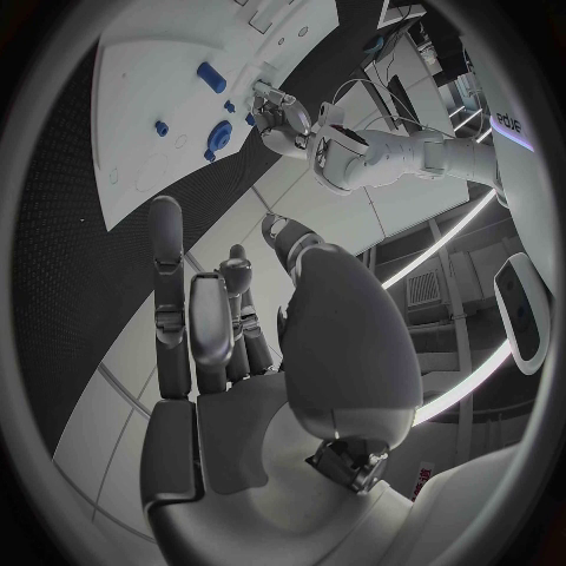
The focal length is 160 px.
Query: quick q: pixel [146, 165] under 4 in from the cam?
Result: Nope
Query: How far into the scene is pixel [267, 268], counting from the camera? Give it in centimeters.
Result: 170.9
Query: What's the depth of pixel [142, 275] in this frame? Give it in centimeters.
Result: 41.7
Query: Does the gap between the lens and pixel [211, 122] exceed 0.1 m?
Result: Yep
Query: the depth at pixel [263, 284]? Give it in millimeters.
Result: 1701
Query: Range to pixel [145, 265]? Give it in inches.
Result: 15.8
